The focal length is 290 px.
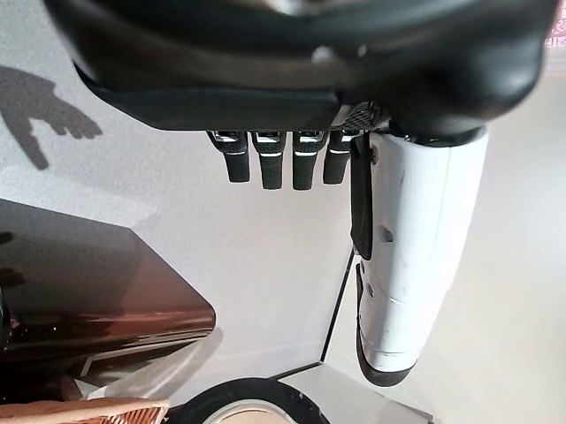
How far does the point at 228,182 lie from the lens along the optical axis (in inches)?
35.71

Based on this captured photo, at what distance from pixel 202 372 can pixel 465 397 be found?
117.5cm

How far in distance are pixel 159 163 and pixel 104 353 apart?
492 millimetres

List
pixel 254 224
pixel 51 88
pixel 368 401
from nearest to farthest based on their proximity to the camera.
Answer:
pixel 51 88 → pixel 254 224 → pixel 368 401

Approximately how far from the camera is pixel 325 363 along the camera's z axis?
5.612 feet

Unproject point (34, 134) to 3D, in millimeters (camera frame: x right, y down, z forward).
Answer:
(-466, -134, 514)

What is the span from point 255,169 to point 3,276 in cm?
73.8

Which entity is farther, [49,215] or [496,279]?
[496,279]

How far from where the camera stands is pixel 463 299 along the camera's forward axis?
1.32m

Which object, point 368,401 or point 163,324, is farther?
point 368,401

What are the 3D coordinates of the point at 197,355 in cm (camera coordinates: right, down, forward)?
(-30.6, 49.0, 94.2)

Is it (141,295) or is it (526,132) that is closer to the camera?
(141,295)

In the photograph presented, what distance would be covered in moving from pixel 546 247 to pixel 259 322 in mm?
1220

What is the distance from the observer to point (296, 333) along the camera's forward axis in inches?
57.87

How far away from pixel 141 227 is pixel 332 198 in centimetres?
95.8

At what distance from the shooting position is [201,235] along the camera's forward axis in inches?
34.11

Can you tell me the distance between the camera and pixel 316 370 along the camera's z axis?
1582 mm

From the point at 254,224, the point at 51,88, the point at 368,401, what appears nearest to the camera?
the point at 51,88

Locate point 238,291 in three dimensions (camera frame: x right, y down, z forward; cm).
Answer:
(-19.1, 30.7, 104.7)

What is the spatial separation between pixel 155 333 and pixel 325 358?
1596 mm

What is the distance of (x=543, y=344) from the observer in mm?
1135

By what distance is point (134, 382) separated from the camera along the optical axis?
77.1 centimetres

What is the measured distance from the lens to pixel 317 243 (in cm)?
146.5
